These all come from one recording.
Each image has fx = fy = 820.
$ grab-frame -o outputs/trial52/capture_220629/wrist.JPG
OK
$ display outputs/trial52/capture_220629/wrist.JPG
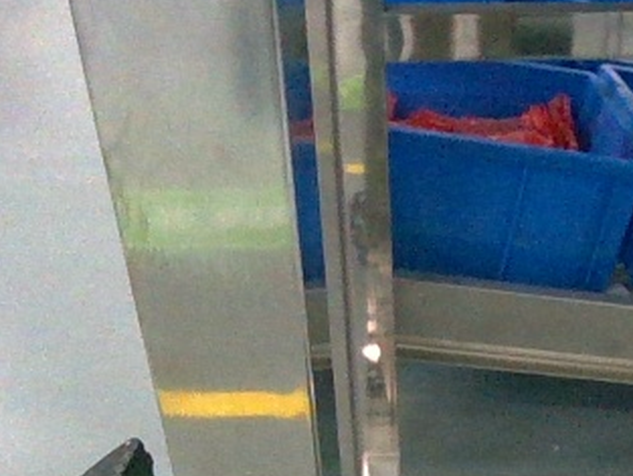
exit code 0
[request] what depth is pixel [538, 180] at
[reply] 852 mm
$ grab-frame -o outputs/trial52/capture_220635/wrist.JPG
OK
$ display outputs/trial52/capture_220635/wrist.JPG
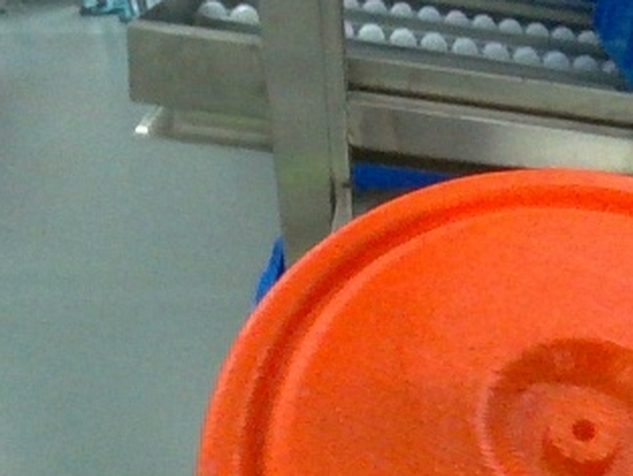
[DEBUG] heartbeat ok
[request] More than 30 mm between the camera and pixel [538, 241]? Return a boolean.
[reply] True
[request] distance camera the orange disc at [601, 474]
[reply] 65 mm
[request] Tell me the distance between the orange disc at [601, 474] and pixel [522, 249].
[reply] 20 mm
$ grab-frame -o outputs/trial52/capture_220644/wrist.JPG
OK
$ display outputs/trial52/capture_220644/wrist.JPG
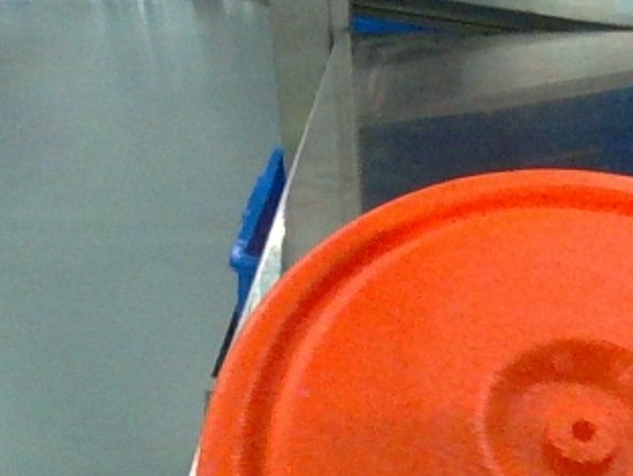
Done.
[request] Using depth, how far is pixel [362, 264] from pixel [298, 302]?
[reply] 6 mm
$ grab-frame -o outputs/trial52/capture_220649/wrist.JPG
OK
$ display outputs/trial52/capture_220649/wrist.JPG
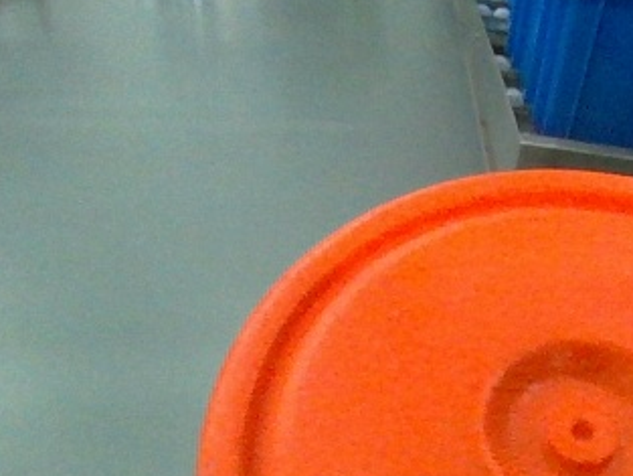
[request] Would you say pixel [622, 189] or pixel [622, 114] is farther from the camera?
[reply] Pixel [622, 114]
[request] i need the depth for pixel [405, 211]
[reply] 71 mm
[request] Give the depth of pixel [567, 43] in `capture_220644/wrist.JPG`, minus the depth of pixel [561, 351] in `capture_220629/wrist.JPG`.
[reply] -263 mm
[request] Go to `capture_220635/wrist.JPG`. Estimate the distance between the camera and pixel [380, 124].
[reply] 725 mm
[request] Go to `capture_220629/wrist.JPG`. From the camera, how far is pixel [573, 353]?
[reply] 901 mm
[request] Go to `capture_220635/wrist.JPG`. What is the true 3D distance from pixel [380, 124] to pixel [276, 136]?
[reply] 92 mm
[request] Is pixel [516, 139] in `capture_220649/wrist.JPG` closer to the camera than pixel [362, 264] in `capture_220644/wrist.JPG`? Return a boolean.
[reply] False
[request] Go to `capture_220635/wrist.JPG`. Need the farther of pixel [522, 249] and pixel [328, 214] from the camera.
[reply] Pixel [328, 214]
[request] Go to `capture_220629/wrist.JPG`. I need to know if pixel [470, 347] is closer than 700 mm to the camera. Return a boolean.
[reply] False
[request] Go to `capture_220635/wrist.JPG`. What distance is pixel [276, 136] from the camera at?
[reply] 725 mm
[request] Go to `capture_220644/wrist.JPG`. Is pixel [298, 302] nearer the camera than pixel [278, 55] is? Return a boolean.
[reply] True
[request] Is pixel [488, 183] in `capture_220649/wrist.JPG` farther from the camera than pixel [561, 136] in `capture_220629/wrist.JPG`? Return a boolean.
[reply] False
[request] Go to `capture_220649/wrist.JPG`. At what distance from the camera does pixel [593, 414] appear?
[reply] 67 mm
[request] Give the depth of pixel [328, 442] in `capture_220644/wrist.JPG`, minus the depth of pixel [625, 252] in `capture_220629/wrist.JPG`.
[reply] -864 mm
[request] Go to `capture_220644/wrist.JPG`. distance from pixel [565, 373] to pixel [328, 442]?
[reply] 20 mm
